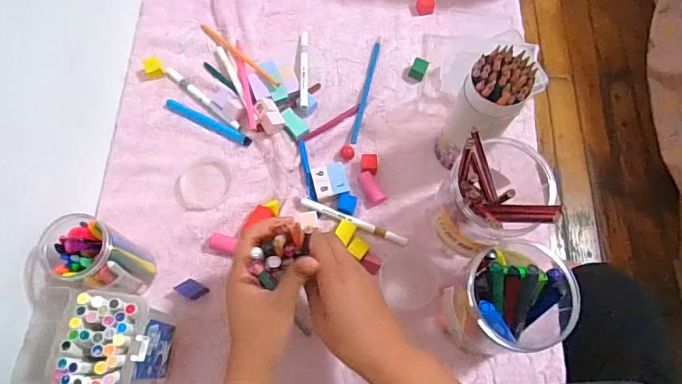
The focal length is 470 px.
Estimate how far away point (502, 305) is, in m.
0.422
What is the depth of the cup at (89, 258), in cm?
48.5
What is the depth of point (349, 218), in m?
0.552
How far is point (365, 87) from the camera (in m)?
0.618
